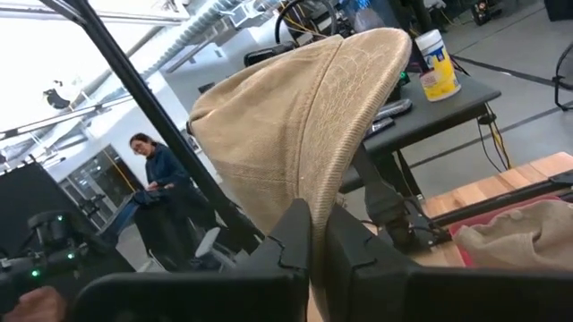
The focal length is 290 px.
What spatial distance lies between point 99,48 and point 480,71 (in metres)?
4.54

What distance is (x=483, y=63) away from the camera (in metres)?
3.97

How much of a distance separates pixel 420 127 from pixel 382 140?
0.12 m

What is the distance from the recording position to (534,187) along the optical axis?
0.62 meters

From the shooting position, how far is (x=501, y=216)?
1.586 feet

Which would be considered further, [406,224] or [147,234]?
[147,234]

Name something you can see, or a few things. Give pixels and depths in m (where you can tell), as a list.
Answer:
- hat (295, 126): 0.120 m
- person (157, 174)

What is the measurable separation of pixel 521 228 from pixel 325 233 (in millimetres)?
521

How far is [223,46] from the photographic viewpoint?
5271mm

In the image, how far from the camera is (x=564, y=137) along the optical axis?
2.03 metres

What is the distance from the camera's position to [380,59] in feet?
0.32

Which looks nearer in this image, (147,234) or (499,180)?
(499,180)

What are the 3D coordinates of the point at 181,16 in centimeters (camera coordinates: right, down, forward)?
(-146.2, -209.7, 412.0)

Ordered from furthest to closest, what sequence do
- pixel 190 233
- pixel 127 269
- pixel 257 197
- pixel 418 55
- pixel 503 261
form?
1. pixel 127 269
2. pixel 190 233
3. pixel 418 55
4. pixel 503 261
5. pixel 257 197

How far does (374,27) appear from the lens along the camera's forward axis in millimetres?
1005

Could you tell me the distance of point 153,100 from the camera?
2.181 feet

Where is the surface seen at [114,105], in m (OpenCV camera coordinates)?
(-2.663, -0.901, 4.534)

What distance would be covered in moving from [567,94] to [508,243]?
2.92 meters
